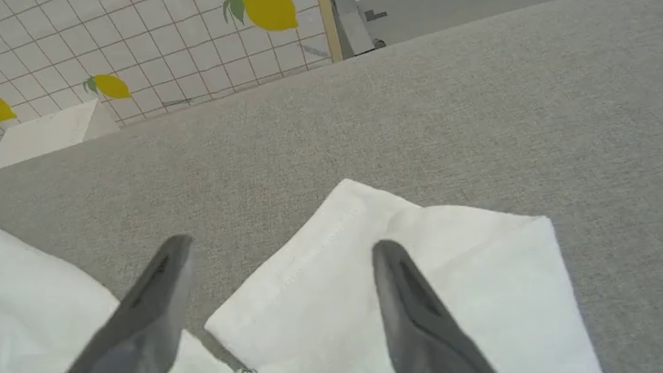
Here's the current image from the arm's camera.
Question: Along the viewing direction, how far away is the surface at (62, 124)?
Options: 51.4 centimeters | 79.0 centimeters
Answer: 79.0 centimeters

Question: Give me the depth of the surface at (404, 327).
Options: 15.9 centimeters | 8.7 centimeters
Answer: 8.7 centimeters

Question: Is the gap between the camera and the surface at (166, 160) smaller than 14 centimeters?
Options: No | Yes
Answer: No

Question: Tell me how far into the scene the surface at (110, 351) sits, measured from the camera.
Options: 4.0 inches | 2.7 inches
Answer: 2.7 inches

